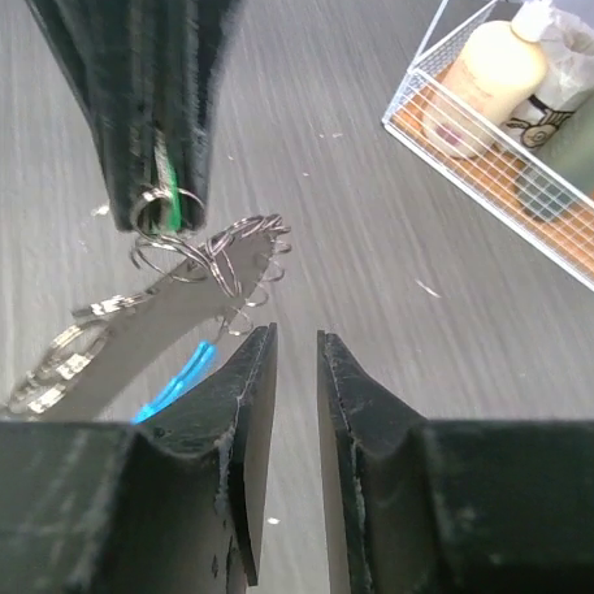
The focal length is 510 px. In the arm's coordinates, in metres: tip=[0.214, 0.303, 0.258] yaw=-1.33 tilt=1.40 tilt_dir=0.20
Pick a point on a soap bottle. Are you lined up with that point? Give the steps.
Soap bottle: pixel (499, 68)
Spot straight below the gripper: (214, 474)
Offset right in the image ~ 0.205 m
Offset up in the image ~ 0.324 m
Image right, in the arm's axes = (cos(yaw), sin(yaw)) = (cos(-1.33), sin(-1.33)) = (0.238, -0.971)
Image up, in the arm's axes = (-sin(yaw), cos(yaw)) = (0.971, 0.238)
Move = offset right * image right + offset up * image up = 0.205 * (0.238, -0.971) + 0.324 * (0.971, 0.238) = (0.363, -0.122) m
Goal = tip + move = (0.214, 0.303) + (0.363, -0.122) = (0.577, 0.181) m
Distance to move = sqrt(0.363**2 + (-0.122)**2) = 0.383 m
Lined up (within 0.02 m)? 0.383 >= 0.02, so no
